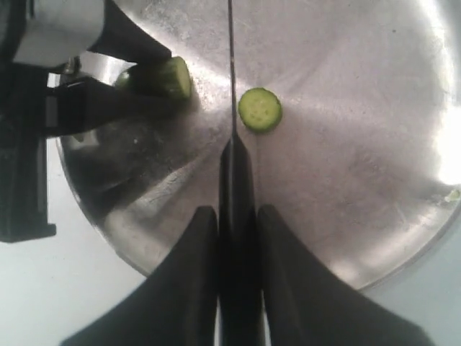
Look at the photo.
Depth of the cut slice near x=259, y=109 from the viewer? Roughly is fine. Tell me briefly. Answer: 23 cm, roughly.
In the actual world, the knife near x=235, y=181 is how far from the plate near x=346, y=187? Roughly is fine. Tell me briefly. Answer: It's about 13 cm.
How broad is the cut slice near x=259, y=109? Roughly is fine. Tell me briefly. Answer: 3 cm or so.
Give me the depth of the knife near x=235, y=181. Roughly is fine. Tell me briefly. Answer: It's 12 cm away.
